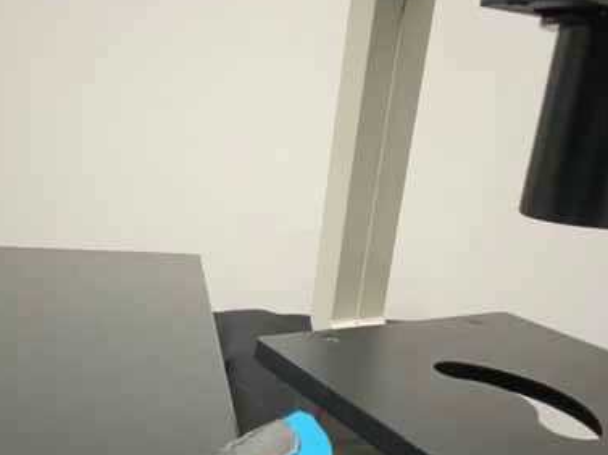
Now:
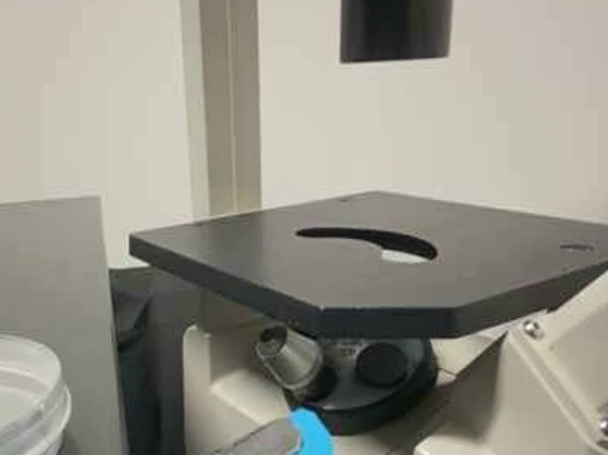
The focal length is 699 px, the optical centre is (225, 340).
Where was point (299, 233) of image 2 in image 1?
[438, 367]
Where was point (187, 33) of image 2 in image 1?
[340, 135]
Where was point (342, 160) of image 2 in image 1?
[437, 234]
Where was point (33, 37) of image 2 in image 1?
[147, 76]
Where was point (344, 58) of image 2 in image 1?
[525, 211]
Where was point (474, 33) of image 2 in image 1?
hidden
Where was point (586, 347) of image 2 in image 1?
out of view
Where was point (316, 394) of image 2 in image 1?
out of view
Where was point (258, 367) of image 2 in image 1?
out of view
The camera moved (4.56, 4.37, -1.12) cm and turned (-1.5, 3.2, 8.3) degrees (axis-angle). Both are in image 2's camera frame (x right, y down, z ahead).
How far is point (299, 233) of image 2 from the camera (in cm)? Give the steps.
Match in image 1: (438, 367)
Lens distortion: small
Without the rotation = (438, 367) rotated by (1.5, -3.2, -8.3) degrees = (396, 321)
Disparity in x = 396 - 299 = 97 px
Pixels from centre = 396 - 225 = 171 px
Depth = (focal length * move right - pixels from centre * move ahead) / disparity = (699 * 4.56 - 171 * (-1.12)) / 97 = (3187.44 - (-191.52)) / 97 = 3378.96 / 97 = 34.8 cm
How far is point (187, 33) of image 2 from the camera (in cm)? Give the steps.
Match in image 1: (340, 135)
Lens distortion: small
Without the rotation = (340, 135) rotated by (1.5, -3.2, -8.3) degrees = (269, 105)
Disparity in x = 269 - 187 = 82 px
Pixels from centre = 269 - 225 = 44 px
Depth = (focal length * move right - pixels from centre * move ahead) / disparity = (699 * 4.56 - 44 * (-1.12)) / 82 = (3187.44 - (-49.28)) / 82 = 3236.72 / 82 = 39.5 cm
